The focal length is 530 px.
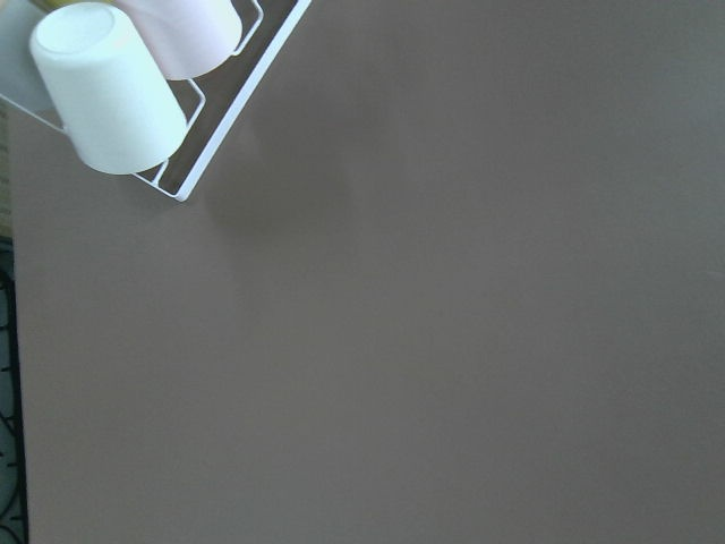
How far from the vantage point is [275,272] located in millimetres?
431

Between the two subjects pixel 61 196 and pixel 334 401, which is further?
pixel 61 196

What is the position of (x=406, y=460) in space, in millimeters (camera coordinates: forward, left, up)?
(391, -32, -138)

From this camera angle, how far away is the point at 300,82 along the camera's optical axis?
1.474ft

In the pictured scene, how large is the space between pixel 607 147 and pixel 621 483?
0.239 m

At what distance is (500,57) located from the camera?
41.5 centimetres

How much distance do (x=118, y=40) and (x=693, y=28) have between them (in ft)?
1.306

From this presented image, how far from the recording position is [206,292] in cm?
44.1

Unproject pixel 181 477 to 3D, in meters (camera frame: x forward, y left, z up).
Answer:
(0.424, 0.146, -0.163)

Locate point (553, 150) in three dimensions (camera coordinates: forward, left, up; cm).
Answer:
(39.8, -14.4, 9.4)

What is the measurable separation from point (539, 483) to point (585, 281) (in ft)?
0.481

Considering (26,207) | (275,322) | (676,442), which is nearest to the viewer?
(676,442)

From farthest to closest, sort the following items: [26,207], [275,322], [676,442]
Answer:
[26,207], [275,322], [676,442]

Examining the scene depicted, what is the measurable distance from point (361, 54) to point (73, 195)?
29.0 cm

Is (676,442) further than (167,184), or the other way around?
(167,184)

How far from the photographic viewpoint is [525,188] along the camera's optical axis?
0.398m

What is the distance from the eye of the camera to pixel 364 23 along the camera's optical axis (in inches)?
17.52

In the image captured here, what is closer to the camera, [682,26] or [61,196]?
[682,26]

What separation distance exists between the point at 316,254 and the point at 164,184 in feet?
0.509

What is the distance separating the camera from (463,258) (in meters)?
0.400

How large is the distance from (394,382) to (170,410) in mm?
188

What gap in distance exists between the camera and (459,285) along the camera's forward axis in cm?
39.9

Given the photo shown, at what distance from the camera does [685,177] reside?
0.375 metres
